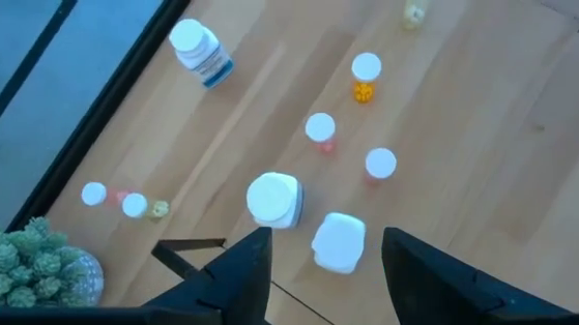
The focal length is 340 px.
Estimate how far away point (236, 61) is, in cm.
45.0
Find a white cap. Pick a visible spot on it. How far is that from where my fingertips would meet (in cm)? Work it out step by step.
Where the fingertips would meet: at (326, 248), depth ≈ 11.0 cm
White cap: at (367, 63), depth ≈ 31.1 cm
Ahead = object depth − fingertip depth = 31.1 − 11.0 = 20.1 cm
Right of the fingertips ≈ 5.7 cm
Down from the fingertips ≈ -13.7 cm
Total distance = √(ahead² + right² + down²) = √(20.1² + 5.7² + (-13.7)²) = 25.0 cm
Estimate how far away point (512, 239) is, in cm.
36.7
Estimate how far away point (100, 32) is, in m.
1.498
